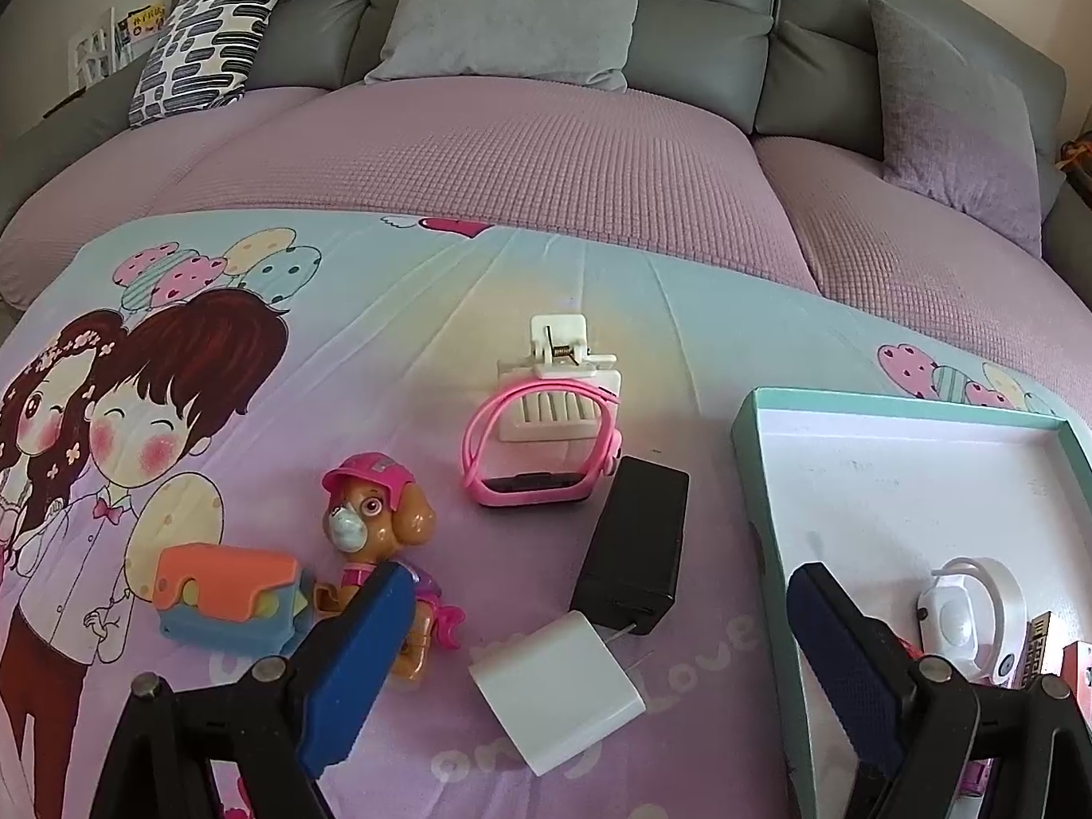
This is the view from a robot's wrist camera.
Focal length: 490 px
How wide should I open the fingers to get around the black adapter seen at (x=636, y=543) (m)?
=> 0.029 m.
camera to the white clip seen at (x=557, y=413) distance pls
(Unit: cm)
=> 21.3 cm.
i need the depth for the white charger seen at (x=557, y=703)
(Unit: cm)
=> 13.2 cm.
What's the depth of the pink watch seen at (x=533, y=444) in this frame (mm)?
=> 212 mm.
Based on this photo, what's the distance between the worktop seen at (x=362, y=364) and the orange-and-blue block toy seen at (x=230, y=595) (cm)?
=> 12.9 cm.
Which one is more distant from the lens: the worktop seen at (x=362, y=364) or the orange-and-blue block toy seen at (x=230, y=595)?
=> The worktop.
